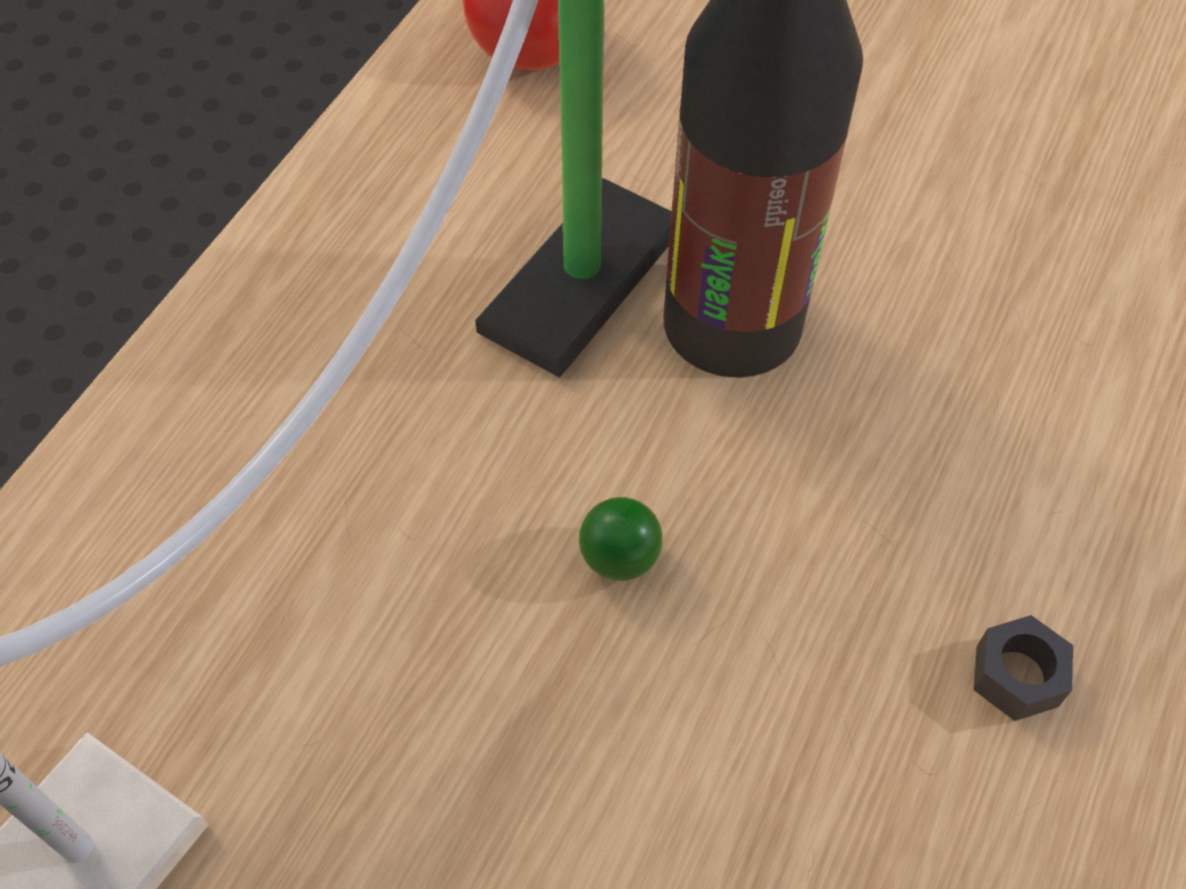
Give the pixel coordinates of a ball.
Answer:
(621, 538)

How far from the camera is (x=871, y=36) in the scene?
0.847 meters

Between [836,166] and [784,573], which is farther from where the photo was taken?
[784,573]

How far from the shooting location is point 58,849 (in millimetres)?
535

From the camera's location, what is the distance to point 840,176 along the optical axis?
78.1 centimetres

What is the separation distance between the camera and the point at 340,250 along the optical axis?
74.9cm

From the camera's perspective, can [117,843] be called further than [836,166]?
No

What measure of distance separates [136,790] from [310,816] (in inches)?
2.92

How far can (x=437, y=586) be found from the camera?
2.087 feet

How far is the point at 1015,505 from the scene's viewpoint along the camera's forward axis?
662 millimetres

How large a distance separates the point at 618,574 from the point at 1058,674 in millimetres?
202

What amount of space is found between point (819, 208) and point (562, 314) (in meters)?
0.159

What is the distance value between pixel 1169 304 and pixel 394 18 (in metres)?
1.481

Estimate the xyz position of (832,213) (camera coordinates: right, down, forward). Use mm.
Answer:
(138, -133, 766)

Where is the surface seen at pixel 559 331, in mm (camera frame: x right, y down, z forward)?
(-17, -60, 700)

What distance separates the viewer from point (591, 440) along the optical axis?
0.681m

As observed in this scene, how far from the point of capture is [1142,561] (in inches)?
25.40
